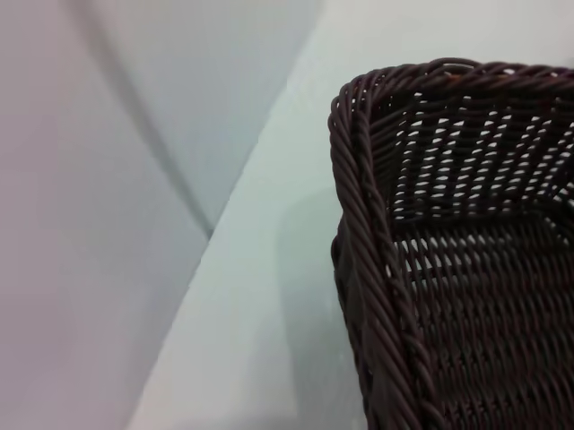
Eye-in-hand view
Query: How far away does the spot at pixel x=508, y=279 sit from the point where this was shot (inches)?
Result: About 15.1 inches
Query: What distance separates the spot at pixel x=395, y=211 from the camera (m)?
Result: About 0.400 meters
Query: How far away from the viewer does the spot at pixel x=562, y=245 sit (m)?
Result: About 0.397 meters
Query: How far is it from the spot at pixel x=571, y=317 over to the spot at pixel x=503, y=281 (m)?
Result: About 0.047 meters
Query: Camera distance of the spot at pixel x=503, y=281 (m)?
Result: About 0.383 meters
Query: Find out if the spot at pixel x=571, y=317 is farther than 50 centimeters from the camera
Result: No
